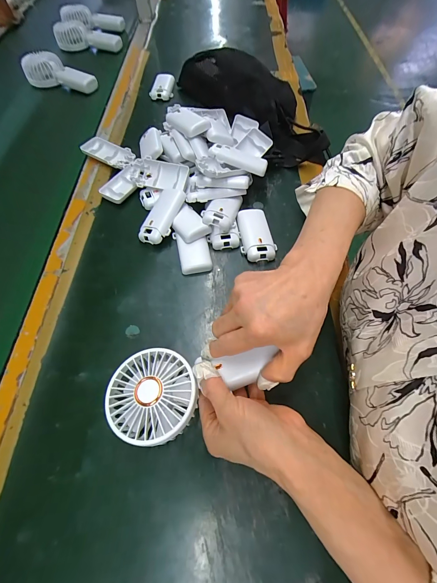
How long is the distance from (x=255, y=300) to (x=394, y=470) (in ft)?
0.479

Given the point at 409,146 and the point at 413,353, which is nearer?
the point at 413,353

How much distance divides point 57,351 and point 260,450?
25.3 cm

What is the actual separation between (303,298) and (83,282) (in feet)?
0.956

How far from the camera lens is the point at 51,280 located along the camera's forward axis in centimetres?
36.4

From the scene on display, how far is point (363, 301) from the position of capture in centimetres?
24.1

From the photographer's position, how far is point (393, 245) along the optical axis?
24.4cm

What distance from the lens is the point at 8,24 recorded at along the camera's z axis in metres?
0.886

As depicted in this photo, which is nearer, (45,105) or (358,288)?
(358,288)

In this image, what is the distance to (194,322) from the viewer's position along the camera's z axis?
0.335 meters

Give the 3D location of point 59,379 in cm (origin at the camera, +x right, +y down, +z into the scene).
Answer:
(-17.8, 9.8, 30.0)

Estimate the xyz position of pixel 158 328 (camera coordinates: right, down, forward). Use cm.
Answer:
(-7.5, 4.6, 33.1)

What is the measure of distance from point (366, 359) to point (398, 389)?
0.041m

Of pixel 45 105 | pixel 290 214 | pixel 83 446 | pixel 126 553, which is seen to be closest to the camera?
pixel 126 553

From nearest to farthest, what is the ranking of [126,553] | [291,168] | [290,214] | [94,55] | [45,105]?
[126,553]
[290,214]
[291,168]
[45,105]
[94,55]

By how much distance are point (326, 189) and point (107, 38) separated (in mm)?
892

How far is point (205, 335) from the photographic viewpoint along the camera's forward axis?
12.92 inches

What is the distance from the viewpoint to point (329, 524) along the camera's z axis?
18.0cm

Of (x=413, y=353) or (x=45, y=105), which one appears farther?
(x=45, y=105)

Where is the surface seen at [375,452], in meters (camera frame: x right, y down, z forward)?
(0.114, 0.117, 0.194)

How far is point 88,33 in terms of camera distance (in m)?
0.764

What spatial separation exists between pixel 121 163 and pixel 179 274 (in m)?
0.260

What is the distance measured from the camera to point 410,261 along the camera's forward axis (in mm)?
202
